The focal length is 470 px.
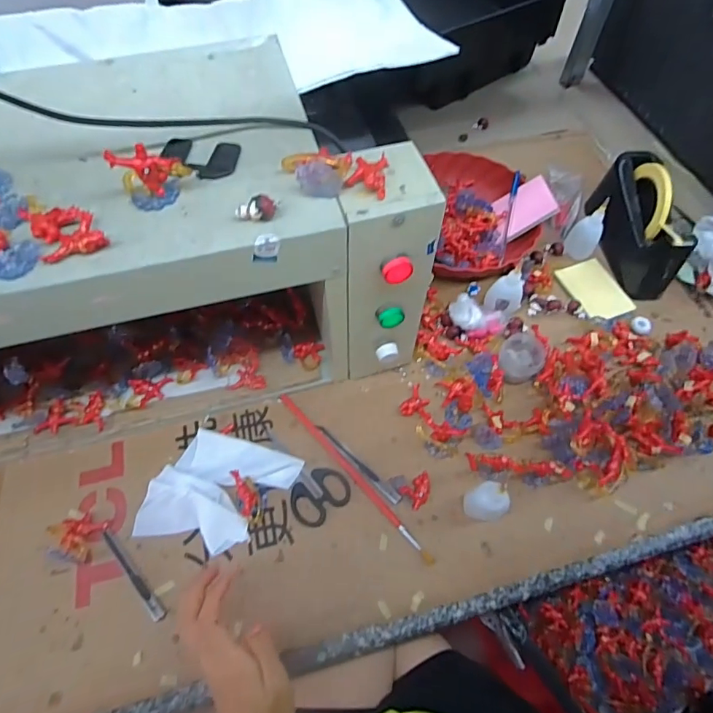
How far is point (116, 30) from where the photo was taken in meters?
0.69

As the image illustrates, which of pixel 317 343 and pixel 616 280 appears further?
pixel 616 280

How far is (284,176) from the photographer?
40.0cm

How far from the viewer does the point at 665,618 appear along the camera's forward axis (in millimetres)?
668

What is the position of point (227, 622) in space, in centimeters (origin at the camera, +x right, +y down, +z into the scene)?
(-13.3, 27.3, 48.2)

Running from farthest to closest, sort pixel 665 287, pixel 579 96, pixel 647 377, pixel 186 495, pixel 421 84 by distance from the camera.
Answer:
pixel 579 96, pixel 421 84, pixel 665 287, pixel 647 377, pixel 186 495

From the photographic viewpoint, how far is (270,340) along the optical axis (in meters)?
0.61

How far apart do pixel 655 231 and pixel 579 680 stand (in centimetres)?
62.9

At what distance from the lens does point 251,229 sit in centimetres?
37.0

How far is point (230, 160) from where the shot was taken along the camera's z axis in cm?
40.8

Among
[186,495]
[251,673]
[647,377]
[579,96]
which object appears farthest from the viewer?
[579,96]

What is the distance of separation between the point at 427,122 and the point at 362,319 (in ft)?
1.84

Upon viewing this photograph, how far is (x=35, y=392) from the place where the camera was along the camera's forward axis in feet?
1.85

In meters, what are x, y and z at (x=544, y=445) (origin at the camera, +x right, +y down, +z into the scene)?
(0.225, 0.107, 0.559)

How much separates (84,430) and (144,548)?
163 millimetres

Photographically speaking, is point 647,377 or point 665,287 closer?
point 647,377

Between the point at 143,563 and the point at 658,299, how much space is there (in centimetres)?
77.8

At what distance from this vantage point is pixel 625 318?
64.8 centimetres

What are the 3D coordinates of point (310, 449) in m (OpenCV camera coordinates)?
(-0.056, 0.113, 0.570)

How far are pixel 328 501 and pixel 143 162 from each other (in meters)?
0.39

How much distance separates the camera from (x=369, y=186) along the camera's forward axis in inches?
15.03

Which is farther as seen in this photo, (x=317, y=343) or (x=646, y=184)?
(x=646, y=184)

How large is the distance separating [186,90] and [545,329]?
1.755 ft
